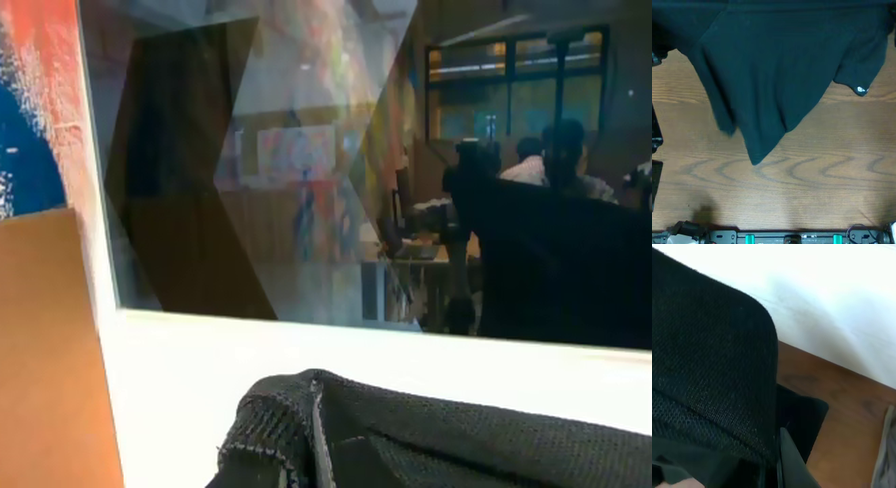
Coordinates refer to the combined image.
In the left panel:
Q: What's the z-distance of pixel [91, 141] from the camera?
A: 64.5cm
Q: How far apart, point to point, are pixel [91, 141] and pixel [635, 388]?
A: 78.0cm
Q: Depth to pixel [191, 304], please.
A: 64.9cm
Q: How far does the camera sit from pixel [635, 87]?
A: 45.6cm
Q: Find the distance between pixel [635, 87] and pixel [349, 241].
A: 34.0cm
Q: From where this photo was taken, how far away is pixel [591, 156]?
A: 47.7cm
